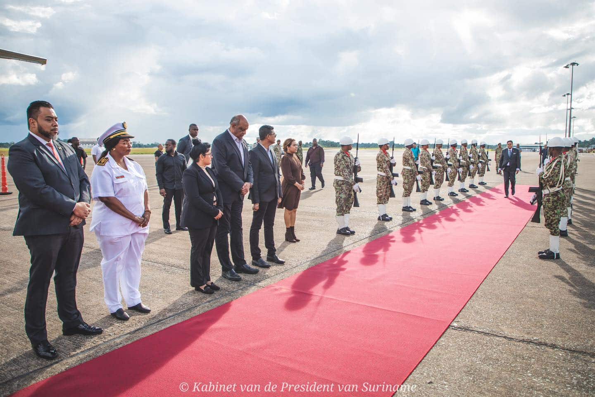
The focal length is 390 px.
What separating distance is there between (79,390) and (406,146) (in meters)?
10.2

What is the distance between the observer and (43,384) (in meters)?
2.76

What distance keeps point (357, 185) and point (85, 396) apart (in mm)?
6391

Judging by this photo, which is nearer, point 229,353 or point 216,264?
point 229,353

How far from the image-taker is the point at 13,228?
8148 millimetres

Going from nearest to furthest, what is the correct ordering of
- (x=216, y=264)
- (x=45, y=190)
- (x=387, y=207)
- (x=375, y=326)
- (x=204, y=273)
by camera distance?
(x=45, y=190)
(x=375, y=326)
(x=204, y=273)
(x=216, y=264)
(x=387, y=207)

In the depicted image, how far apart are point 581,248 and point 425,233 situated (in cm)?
260

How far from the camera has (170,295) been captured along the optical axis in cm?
448

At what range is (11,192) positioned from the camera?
45.8 ft

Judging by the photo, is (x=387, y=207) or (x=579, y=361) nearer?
(x=579, y=361)

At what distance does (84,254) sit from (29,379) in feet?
12.1

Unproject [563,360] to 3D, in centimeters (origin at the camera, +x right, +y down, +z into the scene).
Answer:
(214, 130, 311)

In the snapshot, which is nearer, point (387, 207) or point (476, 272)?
point (476, 272)

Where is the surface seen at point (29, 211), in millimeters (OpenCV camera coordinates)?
(-2180, 106, 3135)

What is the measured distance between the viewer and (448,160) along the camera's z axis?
46.3 feet

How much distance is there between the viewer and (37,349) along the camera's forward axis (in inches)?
124

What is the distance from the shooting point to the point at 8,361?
10.1ft

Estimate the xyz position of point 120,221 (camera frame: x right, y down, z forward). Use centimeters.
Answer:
(-173, 22, 377)

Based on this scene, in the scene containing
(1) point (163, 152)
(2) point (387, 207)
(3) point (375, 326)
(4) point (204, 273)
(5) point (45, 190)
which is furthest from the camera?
(2) point (387, 207)

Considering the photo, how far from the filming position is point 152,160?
41125 mm

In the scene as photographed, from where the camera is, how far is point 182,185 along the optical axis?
807 cm

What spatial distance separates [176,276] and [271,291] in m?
1.43

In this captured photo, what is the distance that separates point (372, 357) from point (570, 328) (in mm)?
2055
